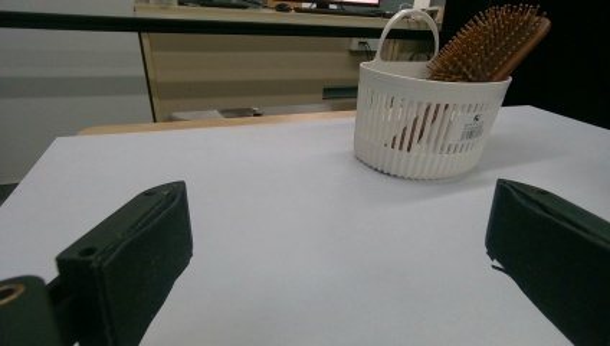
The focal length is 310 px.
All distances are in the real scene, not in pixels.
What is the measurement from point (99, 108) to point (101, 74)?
0.441ft

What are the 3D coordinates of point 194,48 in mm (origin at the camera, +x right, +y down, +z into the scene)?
(-453, -510, 1274)

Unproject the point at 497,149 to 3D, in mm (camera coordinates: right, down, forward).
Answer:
(254, -32, 412)

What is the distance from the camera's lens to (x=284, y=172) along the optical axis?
0.322 metres

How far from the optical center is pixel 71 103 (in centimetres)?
117.4

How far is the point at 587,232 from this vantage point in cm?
6.2

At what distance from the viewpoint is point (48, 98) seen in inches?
44.85

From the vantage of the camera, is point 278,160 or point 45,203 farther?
point 278,160

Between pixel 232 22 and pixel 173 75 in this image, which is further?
pixel 173 75

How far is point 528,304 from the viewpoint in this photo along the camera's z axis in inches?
7.43

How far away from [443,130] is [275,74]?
127.6 cm

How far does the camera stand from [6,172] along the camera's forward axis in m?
1.190

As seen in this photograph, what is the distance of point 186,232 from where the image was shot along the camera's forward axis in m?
0.086

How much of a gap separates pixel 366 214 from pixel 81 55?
1.310 m

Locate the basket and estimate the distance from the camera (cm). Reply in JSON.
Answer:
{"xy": [423, 121], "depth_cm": 28.9}

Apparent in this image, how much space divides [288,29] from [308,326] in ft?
3.591

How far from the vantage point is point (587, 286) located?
0.203 ft
